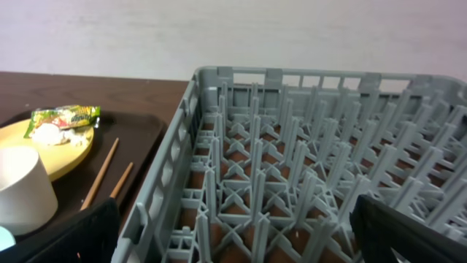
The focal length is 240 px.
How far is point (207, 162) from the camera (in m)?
0.356
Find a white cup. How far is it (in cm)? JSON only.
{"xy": [28, 198], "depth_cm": 25.4}
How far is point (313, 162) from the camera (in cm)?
38.2
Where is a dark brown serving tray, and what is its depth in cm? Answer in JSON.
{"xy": [139, 128], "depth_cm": 44.8}
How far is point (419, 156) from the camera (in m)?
0.400
